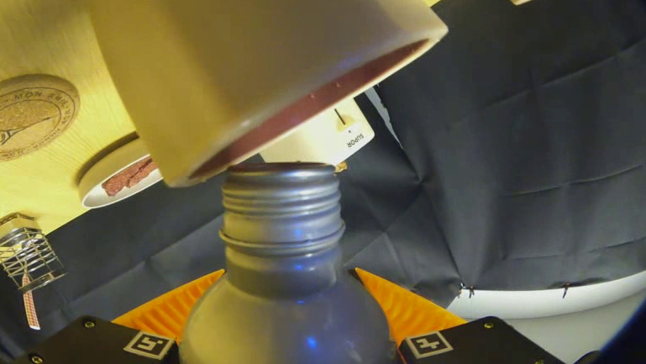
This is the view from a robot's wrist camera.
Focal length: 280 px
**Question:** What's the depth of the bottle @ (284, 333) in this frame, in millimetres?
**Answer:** 67

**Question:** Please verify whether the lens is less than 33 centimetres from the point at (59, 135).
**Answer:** Yep

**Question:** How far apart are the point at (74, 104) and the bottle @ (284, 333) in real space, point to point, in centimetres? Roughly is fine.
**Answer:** 25

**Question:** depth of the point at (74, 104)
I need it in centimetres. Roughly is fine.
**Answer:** 16

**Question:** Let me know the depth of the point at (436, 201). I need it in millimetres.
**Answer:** 1013

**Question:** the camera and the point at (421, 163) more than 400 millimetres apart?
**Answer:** Yep

